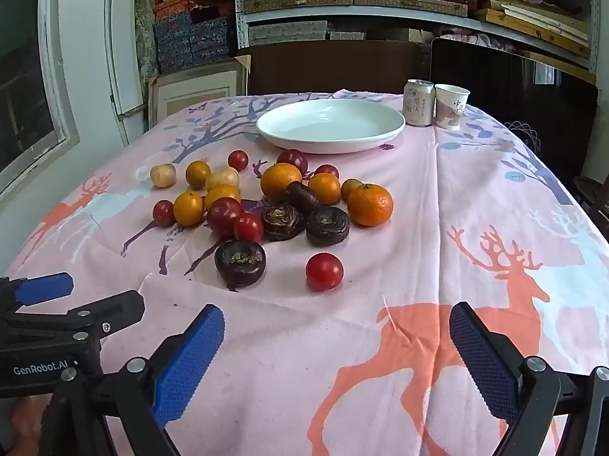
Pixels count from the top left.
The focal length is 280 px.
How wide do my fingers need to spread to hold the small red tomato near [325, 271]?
Approx. 2.9 cm
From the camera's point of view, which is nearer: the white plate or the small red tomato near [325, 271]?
The small red tomato
